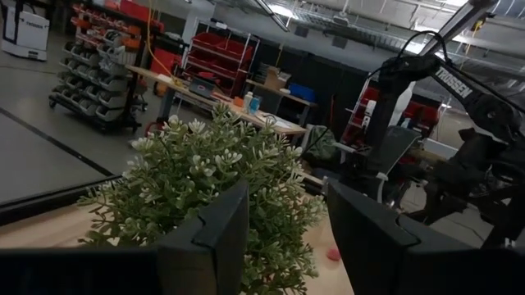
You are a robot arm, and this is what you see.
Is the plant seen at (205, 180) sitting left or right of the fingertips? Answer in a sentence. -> With the gripper as reference, the plant seen at (205, 180) sits to the left.
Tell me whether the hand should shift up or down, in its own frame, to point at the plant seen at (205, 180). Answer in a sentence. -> In the end effector's frame, pointing straight at the plant seen at (205, 180) requires the gripper to move down.
